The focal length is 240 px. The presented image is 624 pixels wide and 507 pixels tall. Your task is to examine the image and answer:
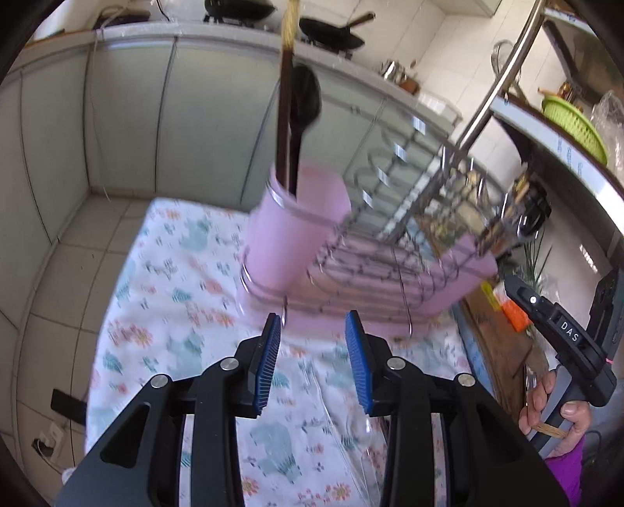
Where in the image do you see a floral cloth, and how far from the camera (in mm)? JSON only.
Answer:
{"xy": [175, 296], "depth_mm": 225}

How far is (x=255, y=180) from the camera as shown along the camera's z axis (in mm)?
931

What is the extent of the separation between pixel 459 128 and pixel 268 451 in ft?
4.007

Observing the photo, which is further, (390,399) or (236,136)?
(236,136)

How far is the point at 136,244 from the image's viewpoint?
23.8cm

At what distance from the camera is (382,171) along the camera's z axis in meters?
0.989

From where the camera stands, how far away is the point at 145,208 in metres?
0.857

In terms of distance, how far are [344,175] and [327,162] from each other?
0.105 meters

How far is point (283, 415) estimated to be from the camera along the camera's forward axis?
19.5 cm

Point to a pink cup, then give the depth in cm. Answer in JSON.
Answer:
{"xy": [298, 230], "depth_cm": 16.0}

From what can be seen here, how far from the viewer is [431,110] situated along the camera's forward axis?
76.8cm

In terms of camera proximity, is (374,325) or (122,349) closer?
(122,349)

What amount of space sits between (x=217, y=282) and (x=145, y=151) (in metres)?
0.822

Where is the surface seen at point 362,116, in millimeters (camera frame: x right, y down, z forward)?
(188, -532, 783)

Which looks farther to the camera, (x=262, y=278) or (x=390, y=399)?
(x=262, y=278)

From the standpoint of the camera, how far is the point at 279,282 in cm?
21.4

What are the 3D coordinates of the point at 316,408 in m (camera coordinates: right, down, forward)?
(0.004, 0.154, 0.210)

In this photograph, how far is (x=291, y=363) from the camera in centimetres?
23.4

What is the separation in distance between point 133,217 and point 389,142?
3.689 ft
